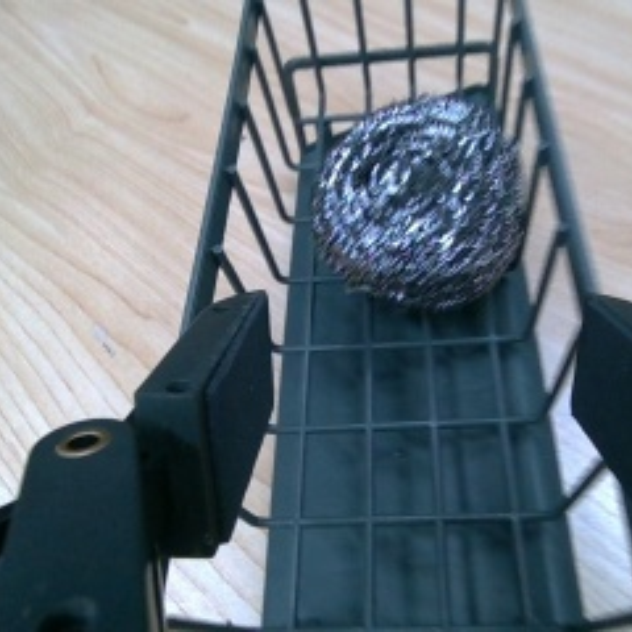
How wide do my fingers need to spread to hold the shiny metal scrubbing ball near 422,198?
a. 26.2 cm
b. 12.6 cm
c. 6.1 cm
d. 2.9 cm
c.
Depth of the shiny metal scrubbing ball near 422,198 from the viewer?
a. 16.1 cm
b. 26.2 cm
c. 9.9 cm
a.
